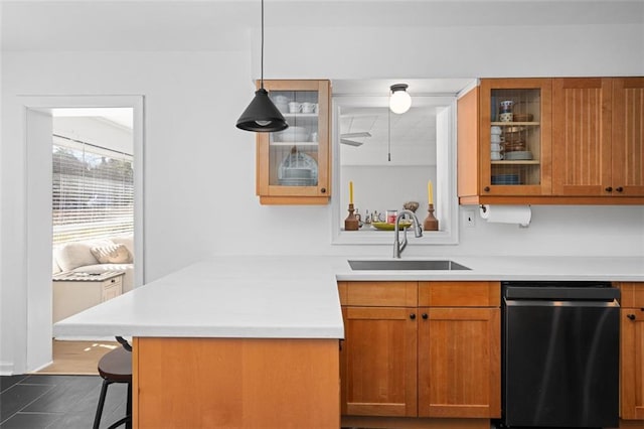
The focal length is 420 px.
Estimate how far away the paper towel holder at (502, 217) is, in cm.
277.5
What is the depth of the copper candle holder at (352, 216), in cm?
299.6
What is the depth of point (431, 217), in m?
2.982
